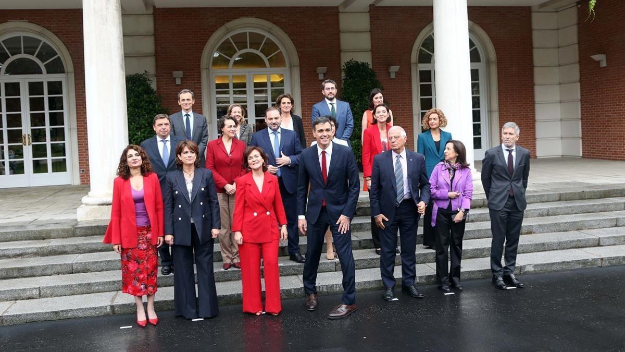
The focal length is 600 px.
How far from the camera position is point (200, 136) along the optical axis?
690 cm

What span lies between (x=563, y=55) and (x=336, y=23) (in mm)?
6150

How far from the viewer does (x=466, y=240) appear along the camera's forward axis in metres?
7.70

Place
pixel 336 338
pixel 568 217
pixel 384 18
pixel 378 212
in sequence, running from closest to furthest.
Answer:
pixel 336 338, pixel 378 212, pixel 568 217, pixel 384 18

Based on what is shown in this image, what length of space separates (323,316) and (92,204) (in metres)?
4.24

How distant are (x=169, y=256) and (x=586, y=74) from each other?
41.2 feet

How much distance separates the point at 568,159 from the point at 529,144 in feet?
3.42

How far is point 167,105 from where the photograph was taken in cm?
1391

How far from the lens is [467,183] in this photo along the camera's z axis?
6.08 meters

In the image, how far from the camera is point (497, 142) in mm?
15312

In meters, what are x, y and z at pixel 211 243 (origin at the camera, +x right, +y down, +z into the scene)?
(-0.96, 0.64, 5.71)

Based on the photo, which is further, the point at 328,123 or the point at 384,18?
the point at 384,18

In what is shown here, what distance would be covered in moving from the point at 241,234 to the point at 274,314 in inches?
31.3

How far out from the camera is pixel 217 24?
14.0 meters

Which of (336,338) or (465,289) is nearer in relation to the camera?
(336,338)

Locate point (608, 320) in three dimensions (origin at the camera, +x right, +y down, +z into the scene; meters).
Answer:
(2.48, 1.22, 5.06)

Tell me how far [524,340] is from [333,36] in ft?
35.3

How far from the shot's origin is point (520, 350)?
4.45 metres

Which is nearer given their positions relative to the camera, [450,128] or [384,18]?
[450,128]

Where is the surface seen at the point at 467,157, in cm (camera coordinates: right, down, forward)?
(238, -28, 927)

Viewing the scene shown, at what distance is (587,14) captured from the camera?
584 inches

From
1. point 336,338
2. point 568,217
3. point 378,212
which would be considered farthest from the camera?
point 568,217

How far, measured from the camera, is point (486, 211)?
848 centimetres
